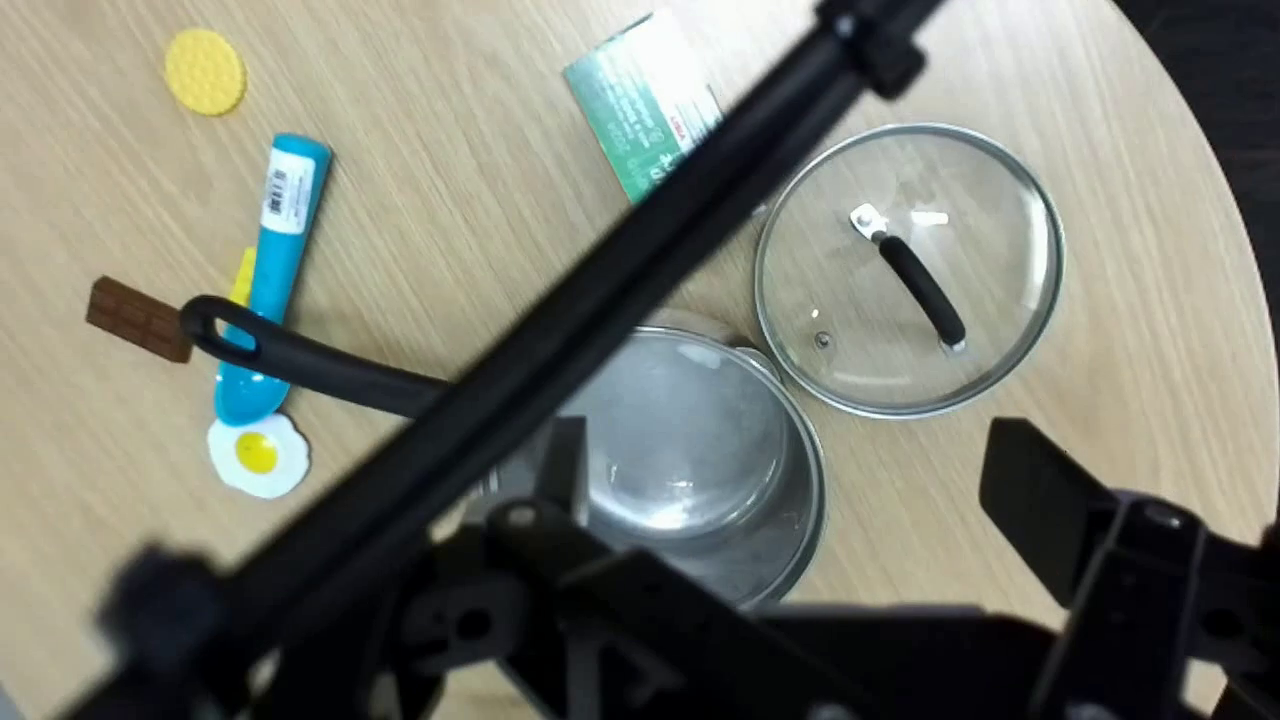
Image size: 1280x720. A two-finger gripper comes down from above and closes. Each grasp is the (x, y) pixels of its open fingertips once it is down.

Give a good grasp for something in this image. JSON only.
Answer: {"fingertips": [[891, 304], [946, 267]]}

